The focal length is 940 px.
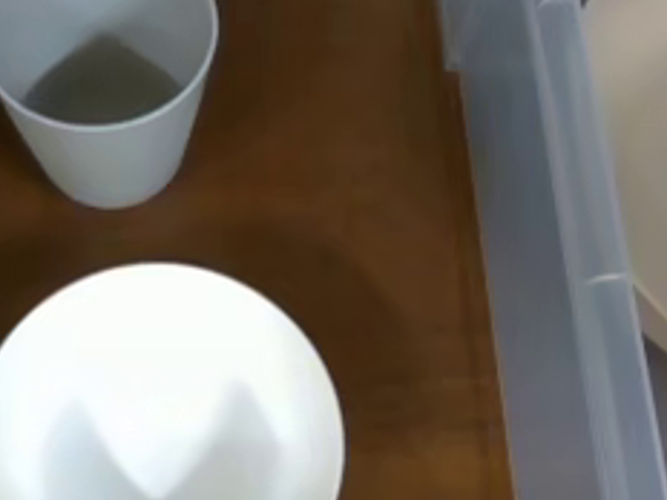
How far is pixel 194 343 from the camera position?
33.9 centimetres

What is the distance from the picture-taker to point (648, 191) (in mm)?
399

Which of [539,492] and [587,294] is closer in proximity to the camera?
[587,294]

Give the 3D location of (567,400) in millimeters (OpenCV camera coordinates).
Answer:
(64, 42, 264)

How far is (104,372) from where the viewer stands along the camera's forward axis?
33.5 cm

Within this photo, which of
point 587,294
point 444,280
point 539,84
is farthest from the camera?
point 444,280

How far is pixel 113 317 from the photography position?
0.322 metres

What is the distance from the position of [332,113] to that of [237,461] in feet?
0.497

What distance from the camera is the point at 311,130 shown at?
395 millimetres

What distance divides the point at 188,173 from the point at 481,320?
130 mm

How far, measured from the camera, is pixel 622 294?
9.27 inches

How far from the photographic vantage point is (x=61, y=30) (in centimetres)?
34.5

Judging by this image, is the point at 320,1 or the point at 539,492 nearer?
the point at 539,492

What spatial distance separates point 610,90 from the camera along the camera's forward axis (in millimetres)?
400

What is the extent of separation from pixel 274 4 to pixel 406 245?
12.3cm

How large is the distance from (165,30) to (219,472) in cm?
16.3

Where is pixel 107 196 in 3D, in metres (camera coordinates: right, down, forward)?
(-0.087, -0.020, 0.353)

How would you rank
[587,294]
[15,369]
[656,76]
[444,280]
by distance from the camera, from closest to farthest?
[587,294] → [15,369] → [444,280] → [656,76]

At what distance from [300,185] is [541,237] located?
0.396ft

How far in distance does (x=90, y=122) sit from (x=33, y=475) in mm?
147

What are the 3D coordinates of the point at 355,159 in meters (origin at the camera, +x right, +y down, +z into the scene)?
(0.008, -0.036, 0.392)

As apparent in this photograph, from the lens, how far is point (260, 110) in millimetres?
394

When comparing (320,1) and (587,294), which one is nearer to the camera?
(587,294)
